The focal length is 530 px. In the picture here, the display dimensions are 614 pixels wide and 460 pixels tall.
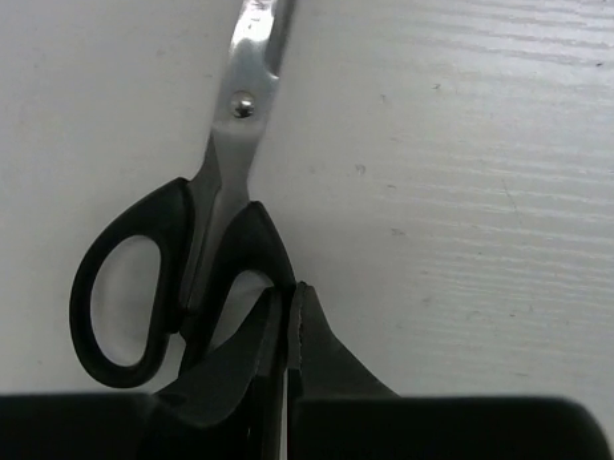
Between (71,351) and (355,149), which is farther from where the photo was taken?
(71,351)

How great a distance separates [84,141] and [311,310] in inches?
3.36

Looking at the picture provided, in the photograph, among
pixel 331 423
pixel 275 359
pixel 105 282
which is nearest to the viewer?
pixel 331 423

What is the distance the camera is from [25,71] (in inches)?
6.00

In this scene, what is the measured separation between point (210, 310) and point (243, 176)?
38mm

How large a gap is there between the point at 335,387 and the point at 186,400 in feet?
0.07

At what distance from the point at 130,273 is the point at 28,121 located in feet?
0.18

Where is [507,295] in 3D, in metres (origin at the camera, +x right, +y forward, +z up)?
(0.053, 0.139, -0.018)

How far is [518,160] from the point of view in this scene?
13.4 cm

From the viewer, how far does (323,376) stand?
0.08m

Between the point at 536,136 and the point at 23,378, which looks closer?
the point at 536,136

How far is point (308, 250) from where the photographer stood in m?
0.15

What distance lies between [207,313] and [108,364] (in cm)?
3.4

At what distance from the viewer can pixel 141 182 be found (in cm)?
15.1

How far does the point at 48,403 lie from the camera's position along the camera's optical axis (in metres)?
0.03

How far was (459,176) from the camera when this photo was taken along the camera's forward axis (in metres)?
0.14

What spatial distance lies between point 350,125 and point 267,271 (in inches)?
1.76

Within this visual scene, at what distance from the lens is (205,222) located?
0.14 metres

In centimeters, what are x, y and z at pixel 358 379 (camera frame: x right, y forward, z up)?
(0.8, 8.2, -2.3)

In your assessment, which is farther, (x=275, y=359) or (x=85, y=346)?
(x=85, y=346)

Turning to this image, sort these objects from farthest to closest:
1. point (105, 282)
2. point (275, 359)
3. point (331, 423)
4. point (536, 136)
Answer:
1. point (105, 282)
2. point (536, 136)
3. point (275, 359)
4. point (331, 423)

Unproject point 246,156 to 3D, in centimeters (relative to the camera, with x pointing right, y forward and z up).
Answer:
(-1.6, 14.2, 2.0)

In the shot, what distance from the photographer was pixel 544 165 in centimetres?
13.3
